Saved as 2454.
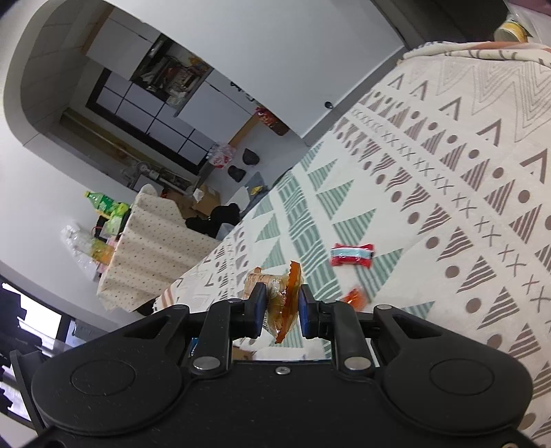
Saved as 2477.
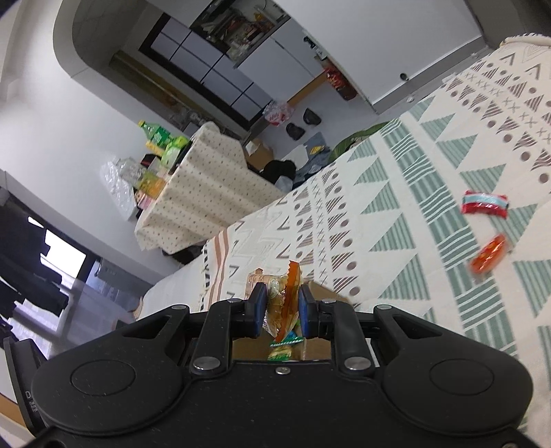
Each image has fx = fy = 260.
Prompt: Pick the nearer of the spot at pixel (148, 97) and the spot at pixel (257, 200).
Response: The spot at pixel (257, 200)

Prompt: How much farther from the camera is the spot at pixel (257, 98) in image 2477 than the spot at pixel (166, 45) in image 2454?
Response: 0.88 meters

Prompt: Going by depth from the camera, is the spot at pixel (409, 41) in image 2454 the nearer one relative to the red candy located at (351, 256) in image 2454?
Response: Nope

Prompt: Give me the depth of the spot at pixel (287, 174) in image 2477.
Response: Roughly 1.59 meters

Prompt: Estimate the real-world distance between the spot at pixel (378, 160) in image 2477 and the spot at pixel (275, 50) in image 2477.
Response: Roughly 2.23 meters

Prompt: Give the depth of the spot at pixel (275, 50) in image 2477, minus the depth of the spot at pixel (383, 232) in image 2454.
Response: 1.73 meters

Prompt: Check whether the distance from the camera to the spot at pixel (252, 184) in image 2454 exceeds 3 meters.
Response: Nope

